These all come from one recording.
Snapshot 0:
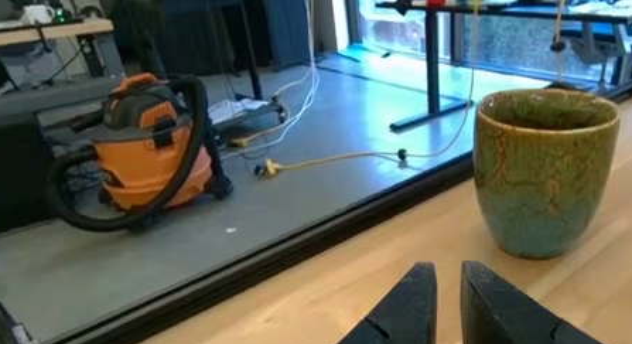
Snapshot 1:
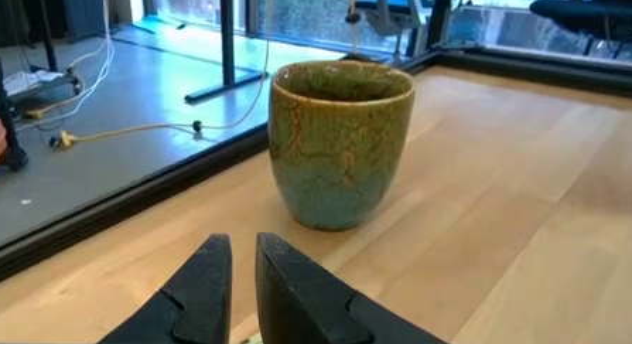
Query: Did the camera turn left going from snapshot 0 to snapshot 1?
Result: No
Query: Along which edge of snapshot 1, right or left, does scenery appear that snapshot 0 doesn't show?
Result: Right
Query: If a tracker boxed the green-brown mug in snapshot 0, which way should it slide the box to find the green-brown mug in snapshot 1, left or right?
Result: Left
